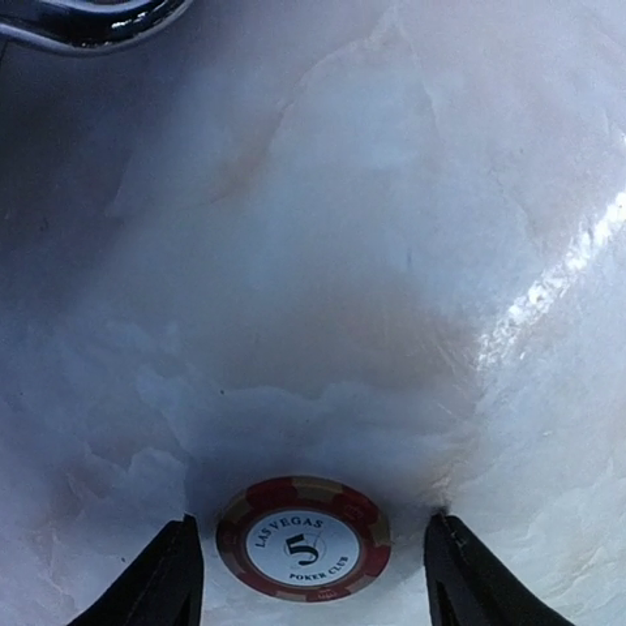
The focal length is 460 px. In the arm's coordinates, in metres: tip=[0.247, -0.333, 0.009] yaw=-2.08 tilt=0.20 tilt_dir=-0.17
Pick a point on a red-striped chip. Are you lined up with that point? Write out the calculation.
Red-striped chip: at (300, 537)
Spot straight below the gripper: (312, 540)
Error right in the image ≈ -0.003 m
Error up in the image ≈ 0.001 m
Image right, in the arm's axes = (cos(yaw), sin(yaw)) = (cos(-2.08), sin(-2.08)) = (-0.487, -0.873)
Image up, in the arm's axes = (-sin(yaw), cos(yaw)) = (0.873, -0.487)
Move = error right × image right + error up × image up = -0.003 × (-0.487, -0.873) + 0.001 × (0.873, -0.487) = (0.002, 0.002) m
Goal = tip + move = (0.247, -0.333) + (0.002, 0.002) = (0.249, -0.331) m
Length of the move = √(0.002² + 0.002²) = 0.003 m
Lined up (within 0.02 m)? 0.003 < 0.02, so yes
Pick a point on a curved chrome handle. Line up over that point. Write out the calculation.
Curved chrome handle: at (63, 26)
Spot straight below the gripper: (312, 540)
Error right in the image ≈ -0.034 m
Error up in the image ≈ 0.101 m
Image right, in the arm's axes = (cos(yaw), sin(yaw)) = (cos(-2.08), sin(-2.08)) = (-0.487, -0.873)
Image up, in the arm's axes = (-sin(yaw), cos(yaw)) = (0.873, -0.487)
Move = error right × image right + error up × image up = -0.034 × (-0.487, -0.873) + 0.101 × (0.873, -0.487) = (0.105, -0.020) m
Goal = tip + move = (0.247, -0.333) + (0.105, -0.020) = (0.352, -0.353) m
Length of the move = √(0.105² + (-0.020)²) = 0.107 m
Lined up before moving (within 0.02 m)? 0.107 ≥ 0.02, so no
